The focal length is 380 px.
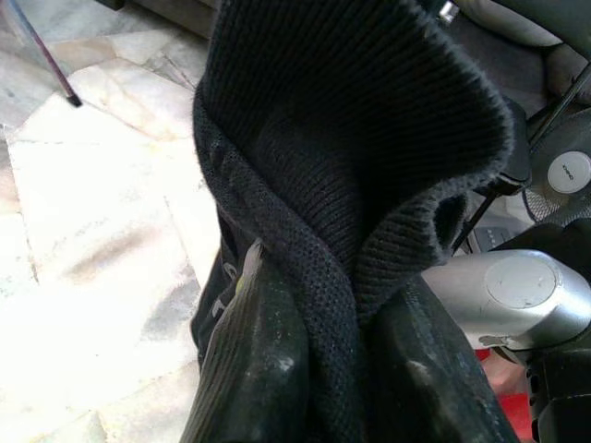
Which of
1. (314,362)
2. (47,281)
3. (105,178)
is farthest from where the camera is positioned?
(105,178)

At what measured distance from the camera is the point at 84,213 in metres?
0.917

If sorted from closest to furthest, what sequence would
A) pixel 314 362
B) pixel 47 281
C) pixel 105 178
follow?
pixel 314 362
pixel 47 281
pixel 105 178

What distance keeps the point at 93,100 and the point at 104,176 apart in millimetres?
287

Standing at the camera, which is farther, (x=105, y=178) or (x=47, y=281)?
(x=105, y=178)

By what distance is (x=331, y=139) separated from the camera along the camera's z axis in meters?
0.070

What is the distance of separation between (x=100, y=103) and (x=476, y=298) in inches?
45.74

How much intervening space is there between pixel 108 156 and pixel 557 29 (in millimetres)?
1154

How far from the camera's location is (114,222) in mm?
928

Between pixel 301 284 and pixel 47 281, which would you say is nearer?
pixel 301 284

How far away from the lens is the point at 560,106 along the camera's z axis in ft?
3.108

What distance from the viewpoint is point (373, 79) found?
2.41 inches

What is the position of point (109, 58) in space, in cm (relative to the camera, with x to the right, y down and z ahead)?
(-62.8, -52.6, 121.5)

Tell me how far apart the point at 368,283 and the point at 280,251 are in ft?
0.052

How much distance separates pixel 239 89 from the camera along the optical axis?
0.067 m

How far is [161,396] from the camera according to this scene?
769 millimetres

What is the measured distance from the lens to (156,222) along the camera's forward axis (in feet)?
3.163

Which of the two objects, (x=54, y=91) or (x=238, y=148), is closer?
(x=238, y=148)

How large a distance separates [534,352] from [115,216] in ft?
3.010

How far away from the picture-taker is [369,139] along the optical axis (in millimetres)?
67

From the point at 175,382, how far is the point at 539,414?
27.77 inches

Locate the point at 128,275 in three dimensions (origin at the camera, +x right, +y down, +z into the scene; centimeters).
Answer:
(-40.6, 13.2, 87.5)

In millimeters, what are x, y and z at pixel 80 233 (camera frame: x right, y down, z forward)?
(-529, 33, 891)
